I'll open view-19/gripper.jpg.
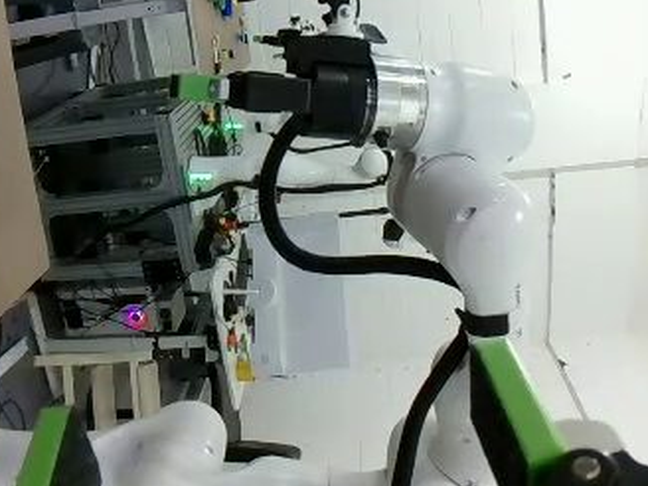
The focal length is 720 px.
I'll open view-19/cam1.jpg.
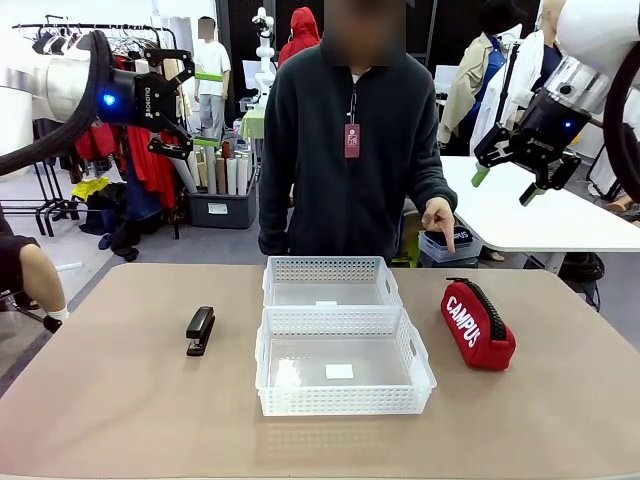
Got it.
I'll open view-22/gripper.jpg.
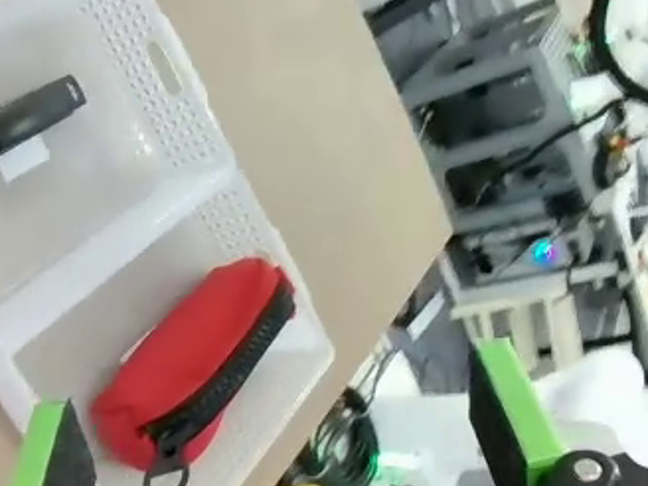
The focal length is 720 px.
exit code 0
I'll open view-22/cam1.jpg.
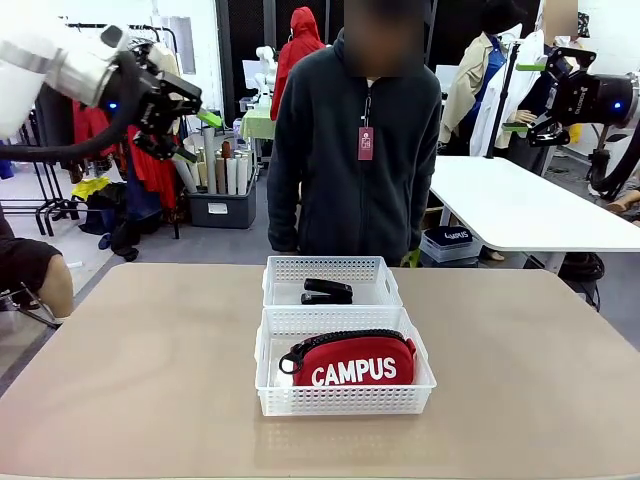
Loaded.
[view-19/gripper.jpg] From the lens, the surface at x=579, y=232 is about 4.5 metres away.
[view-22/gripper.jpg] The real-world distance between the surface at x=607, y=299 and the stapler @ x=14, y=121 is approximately 3.1 metres.
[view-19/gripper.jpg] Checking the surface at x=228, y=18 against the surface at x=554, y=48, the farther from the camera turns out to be the surface at x=554, y=48.
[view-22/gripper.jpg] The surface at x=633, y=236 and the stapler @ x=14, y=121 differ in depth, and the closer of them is the stapler @ x=14, y=121.
